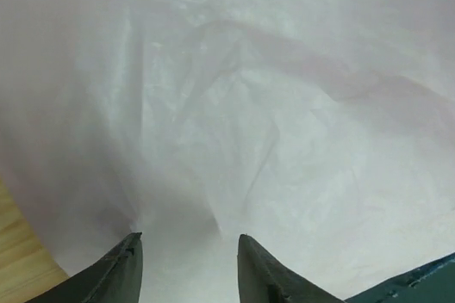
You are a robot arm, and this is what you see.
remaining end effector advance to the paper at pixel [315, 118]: 4.7 centimetres
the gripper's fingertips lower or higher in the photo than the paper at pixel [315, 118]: lower
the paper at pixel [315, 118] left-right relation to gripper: right
